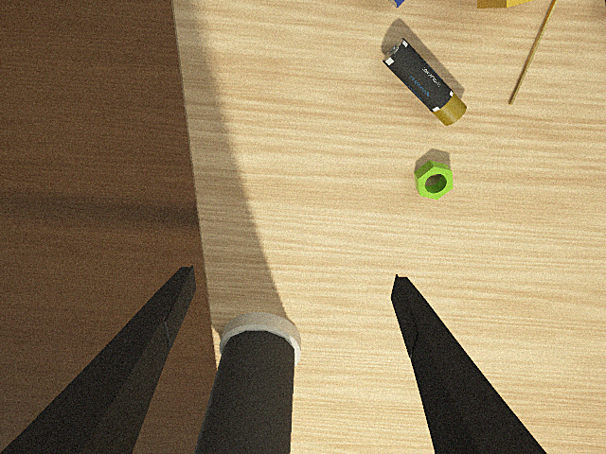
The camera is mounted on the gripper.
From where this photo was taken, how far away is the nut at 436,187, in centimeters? 27.7
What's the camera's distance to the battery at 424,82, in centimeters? 22.4
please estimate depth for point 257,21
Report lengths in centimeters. 22.5
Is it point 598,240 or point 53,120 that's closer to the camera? point 598,240
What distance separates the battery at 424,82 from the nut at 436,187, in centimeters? 8.7
